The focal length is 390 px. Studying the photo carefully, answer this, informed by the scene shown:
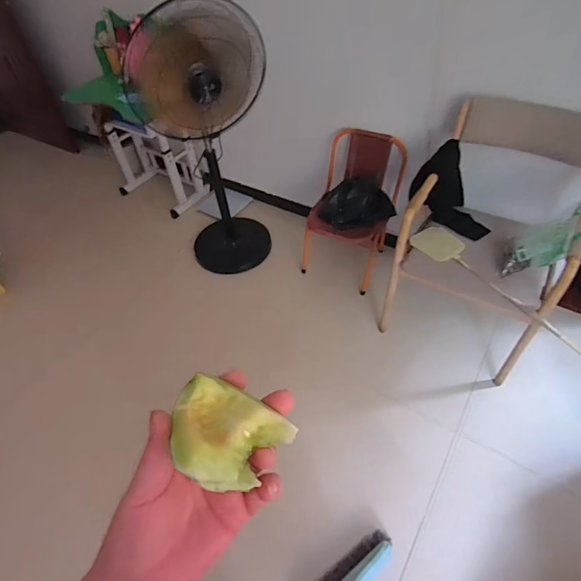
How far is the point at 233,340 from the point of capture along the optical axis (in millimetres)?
2064

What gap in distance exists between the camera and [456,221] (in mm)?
1529

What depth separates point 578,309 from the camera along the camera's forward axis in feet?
7.151

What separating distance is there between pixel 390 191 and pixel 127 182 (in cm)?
169.5

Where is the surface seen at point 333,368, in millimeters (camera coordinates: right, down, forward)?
(201, 365, 1820)

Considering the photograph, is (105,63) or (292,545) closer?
(292,545)

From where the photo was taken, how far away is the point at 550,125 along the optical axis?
1416 millimetres

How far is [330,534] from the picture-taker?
4.128ft

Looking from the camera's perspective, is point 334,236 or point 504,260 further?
point 334,236

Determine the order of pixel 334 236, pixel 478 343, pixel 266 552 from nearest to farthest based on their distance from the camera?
pixel 266 552, pixel 478 343, pixel 334 236

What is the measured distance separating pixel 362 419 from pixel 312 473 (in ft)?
1.253

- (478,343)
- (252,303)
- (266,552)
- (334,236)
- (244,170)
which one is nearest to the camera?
(266,552)

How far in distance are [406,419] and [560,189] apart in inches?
41.24

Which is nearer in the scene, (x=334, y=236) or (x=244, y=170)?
(x=334, y=236)

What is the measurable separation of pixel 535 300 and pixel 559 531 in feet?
2.560

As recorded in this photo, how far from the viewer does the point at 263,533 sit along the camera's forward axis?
1.288m

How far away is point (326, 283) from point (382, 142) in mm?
687

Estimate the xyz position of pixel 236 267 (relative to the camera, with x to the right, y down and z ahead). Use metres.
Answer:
(-0.300, -0.126, 2.147)

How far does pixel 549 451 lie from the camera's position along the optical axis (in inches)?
60.96

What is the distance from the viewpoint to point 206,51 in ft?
4.697

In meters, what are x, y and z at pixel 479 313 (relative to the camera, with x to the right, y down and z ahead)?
(0.691, 0.084, 1.425)

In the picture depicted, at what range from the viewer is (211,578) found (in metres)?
1.228

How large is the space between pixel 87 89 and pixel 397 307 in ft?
6.746
